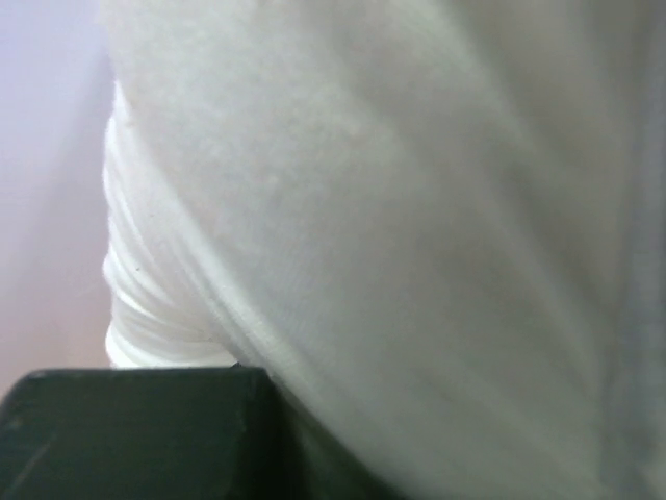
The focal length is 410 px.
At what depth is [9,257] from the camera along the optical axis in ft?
1.813

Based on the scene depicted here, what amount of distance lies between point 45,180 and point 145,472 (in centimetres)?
68.7

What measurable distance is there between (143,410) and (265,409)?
0.035 ft

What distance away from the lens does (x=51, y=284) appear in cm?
60.6

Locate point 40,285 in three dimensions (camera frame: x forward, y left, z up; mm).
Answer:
(592, 441, -47)

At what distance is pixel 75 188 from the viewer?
0.609m

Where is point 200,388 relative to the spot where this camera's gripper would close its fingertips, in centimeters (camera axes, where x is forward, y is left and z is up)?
(-11.6, 1.1, 0.7)

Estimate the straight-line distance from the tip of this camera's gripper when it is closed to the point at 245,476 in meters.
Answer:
0.120

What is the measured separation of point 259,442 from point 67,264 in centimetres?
72.0

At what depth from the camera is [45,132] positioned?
54.9cm

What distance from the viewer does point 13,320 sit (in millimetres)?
568

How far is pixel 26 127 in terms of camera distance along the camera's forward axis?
21.15 inches

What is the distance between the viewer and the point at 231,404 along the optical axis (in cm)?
3.4

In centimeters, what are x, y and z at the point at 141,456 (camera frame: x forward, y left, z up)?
(3.2, 1.6, -1.6)

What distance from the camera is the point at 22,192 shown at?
55.3cm

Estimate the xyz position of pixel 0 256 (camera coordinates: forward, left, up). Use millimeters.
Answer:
(544, 459, -4)

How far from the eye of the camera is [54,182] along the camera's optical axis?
0.583 meters

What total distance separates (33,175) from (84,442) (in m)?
0.676
